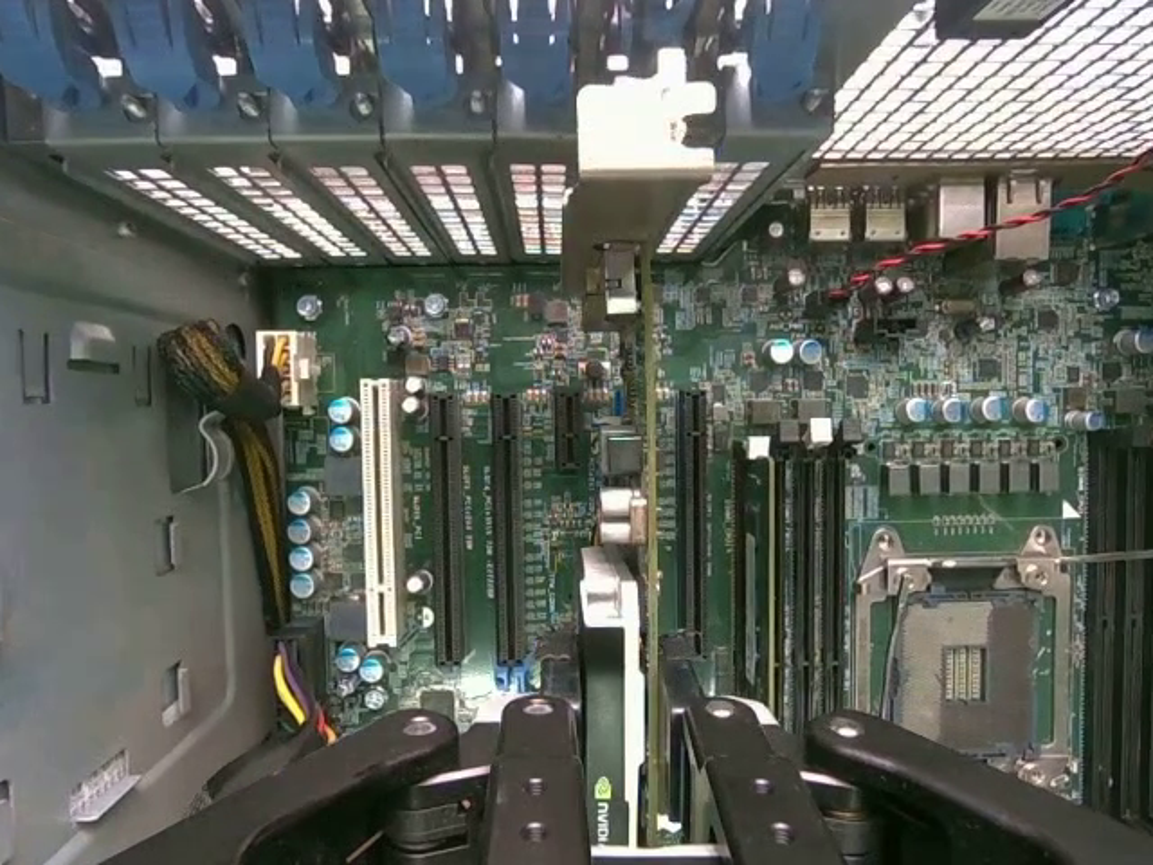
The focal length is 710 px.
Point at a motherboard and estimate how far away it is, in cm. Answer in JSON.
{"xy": [871, 464], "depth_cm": 24.0}
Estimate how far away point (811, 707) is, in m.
0.242
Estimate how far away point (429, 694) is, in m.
0.238
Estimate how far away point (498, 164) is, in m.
0.143
